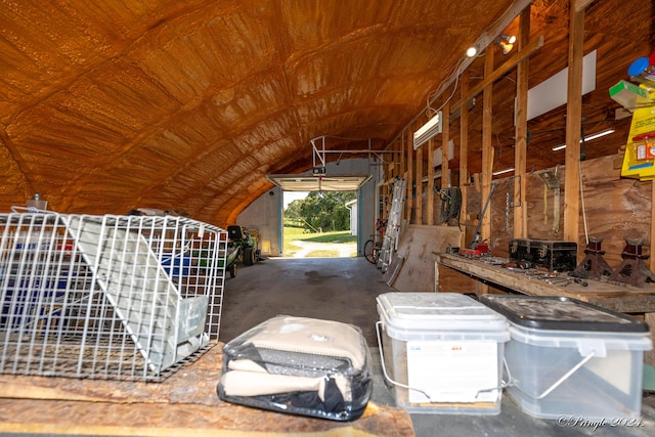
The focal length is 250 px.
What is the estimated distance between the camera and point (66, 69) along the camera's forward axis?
7.02 ft

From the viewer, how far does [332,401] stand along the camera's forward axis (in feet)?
2.38

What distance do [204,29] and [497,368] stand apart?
3.38 meters

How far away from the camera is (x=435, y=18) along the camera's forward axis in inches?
122

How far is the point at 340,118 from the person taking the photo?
589 centimetres

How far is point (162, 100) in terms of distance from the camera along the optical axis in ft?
9.78

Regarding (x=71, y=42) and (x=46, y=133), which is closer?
(x=71, y=42)

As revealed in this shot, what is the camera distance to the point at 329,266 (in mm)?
8070

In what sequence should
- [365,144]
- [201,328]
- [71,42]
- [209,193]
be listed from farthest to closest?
1. [365,144]
2. [209,193]
3. [71,42]
4. [201,328]

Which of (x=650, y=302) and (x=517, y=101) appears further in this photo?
(x=517, y=101)

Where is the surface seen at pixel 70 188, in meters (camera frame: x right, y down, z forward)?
(-3.21, -0.37, 3.16)

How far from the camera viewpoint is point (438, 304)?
937mm

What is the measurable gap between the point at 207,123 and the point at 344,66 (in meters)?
2.25

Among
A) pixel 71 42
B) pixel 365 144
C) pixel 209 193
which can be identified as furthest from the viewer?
pixel 365 144

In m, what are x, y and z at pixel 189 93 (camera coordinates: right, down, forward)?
(-1.68, -1.53, 3.10)

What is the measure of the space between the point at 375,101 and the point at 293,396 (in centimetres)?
546

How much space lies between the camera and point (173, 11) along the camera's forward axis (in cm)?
224

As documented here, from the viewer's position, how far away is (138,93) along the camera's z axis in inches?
107

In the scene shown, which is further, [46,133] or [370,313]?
[370,313]

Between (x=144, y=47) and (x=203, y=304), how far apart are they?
102 inches

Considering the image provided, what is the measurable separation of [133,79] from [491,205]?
14.6 ft

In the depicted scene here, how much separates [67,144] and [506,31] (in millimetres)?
5483

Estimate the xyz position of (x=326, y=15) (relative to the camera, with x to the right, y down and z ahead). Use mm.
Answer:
(-6, -2263, 2832)
